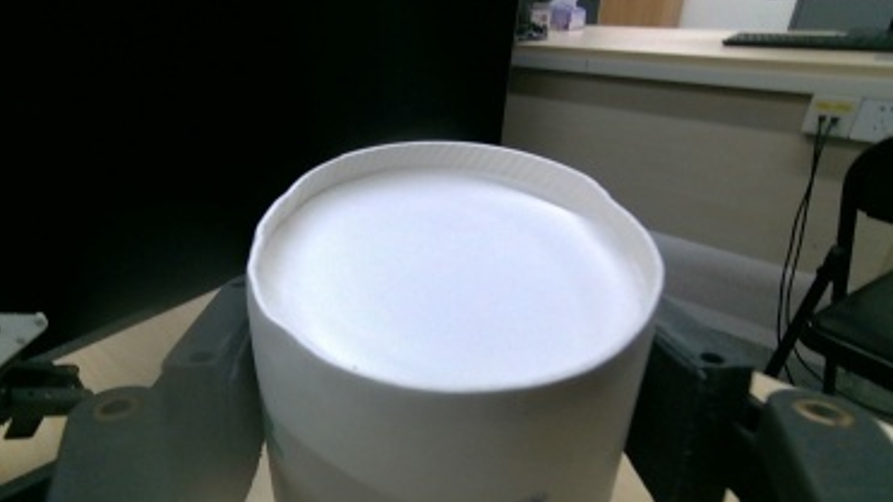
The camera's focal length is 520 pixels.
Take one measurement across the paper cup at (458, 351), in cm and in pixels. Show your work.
Actual size ≈ 5.0 cm
Edge pixels: (255, 351), (646, 351)
Size in pixels = 646 - 255 = 391 px
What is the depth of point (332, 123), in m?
0.875
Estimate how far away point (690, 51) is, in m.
1.395
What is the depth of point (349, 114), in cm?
89.6
